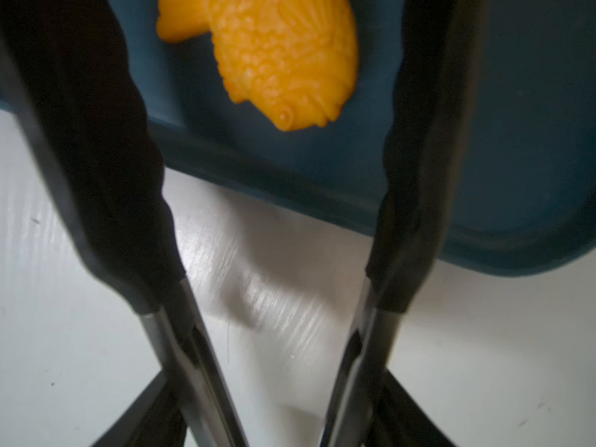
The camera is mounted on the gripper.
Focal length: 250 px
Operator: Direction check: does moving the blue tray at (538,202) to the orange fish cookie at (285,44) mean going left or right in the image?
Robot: left
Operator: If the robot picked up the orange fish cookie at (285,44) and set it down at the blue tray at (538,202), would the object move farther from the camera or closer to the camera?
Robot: farther
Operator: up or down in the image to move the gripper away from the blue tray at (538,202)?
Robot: down
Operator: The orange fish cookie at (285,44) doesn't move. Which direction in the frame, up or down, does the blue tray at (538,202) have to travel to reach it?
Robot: up
